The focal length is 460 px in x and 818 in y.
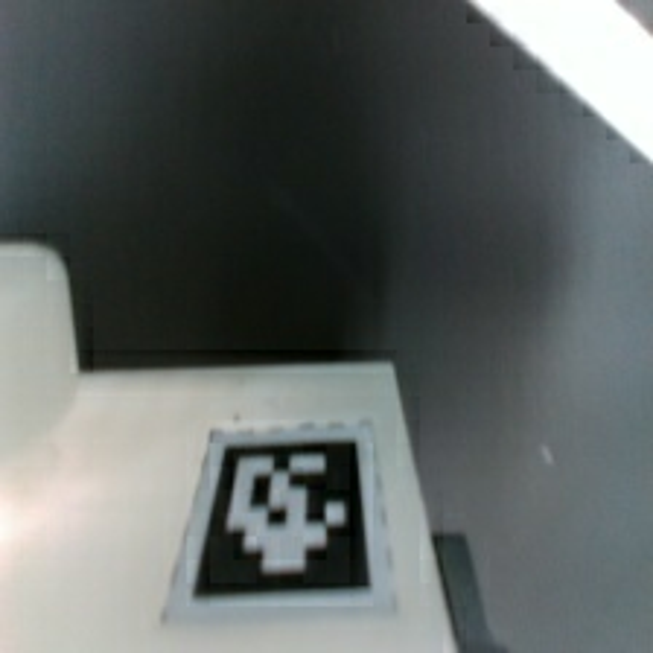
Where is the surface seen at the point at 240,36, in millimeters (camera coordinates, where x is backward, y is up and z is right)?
(-85, 29, -17)

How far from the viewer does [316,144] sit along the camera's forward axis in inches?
3.51

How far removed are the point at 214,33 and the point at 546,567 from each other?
0.103m

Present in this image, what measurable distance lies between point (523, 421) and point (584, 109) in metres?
0.039

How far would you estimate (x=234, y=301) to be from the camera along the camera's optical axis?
95 millimetres

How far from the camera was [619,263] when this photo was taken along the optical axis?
99 millimetres

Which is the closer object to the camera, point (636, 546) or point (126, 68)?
point (126, 68)

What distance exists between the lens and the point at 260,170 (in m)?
0.090

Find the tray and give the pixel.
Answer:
(284, 511)

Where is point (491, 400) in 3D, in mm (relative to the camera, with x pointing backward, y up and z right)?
(-103, -10, 36)

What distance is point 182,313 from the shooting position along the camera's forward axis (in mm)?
95

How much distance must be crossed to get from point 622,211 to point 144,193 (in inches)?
3.84

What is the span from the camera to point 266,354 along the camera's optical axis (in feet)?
0.324

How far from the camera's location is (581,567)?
115 mm

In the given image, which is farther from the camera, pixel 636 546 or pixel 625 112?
pixel 636 546

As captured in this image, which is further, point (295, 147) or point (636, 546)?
point (636, 546)

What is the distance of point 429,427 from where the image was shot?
10.4cm
